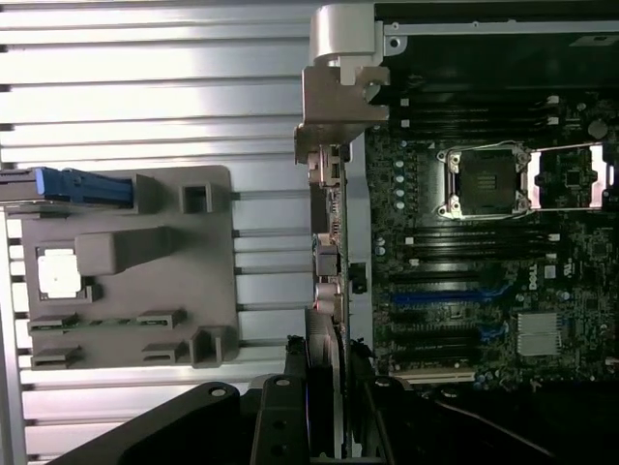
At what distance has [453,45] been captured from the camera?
0.254 metres

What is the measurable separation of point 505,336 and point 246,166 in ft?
1.065

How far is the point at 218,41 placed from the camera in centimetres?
39.1

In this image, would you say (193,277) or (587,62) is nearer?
(587,62)

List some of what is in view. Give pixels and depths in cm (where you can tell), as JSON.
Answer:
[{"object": "gpu", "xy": [329, 248]}, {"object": "processor socket", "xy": [488, 180], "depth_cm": 38.4}]

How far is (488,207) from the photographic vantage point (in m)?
0.386

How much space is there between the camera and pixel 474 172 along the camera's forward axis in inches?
15.09

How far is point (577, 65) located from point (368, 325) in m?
0.282

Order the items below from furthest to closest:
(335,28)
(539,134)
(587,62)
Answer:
(539,134), (587,62), (335,28)

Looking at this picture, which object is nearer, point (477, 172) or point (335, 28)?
point (335, 28)

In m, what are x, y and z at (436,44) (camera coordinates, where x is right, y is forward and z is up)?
(0.085, 0.250, 0.128)

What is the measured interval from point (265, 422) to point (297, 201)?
329 mm

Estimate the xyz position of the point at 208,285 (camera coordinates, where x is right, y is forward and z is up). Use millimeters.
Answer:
(-105, 400, -51)

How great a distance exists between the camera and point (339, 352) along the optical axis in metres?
0.133

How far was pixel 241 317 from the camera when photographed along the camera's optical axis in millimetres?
409

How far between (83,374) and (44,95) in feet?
0.979

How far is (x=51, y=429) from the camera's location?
412mm

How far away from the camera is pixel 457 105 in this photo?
14.90 inches
